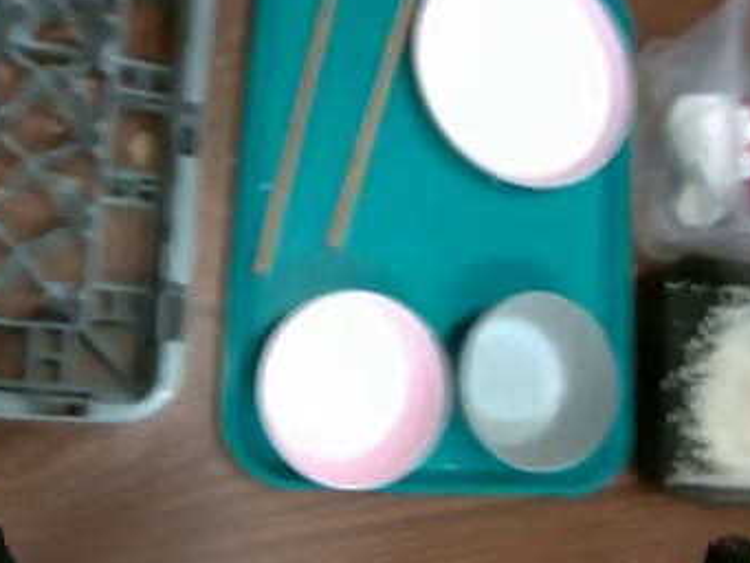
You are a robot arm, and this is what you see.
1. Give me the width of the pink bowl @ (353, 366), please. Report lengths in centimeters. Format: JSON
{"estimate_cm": 12.2}
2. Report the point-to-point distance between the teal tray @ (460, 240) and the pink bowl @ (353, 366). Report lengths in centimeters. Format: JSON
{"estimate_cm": 13.1}
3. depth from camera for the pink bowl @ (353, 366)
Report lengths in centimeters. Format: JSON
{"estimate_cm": 46.3}
